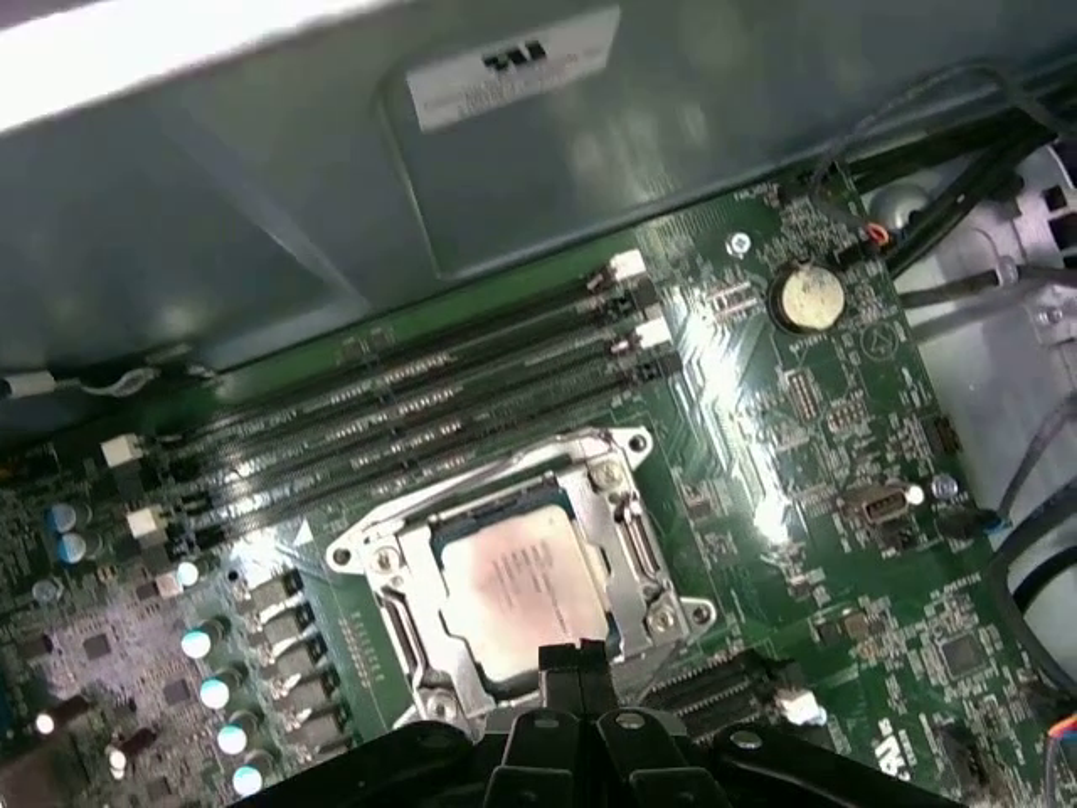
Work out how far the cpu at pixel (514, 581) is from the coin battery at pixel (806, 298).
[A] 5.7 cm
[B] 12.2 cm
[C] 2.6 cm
[B] 12.2 cm
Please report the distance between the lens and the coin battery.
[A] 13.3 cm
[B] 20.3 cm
[B] 20.3 cm
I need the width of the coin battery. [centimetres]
2.3 cm
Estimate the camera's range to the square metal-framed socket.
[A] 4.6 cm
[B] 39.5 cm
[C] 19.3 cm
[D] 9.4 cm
[C] 19.3 cm
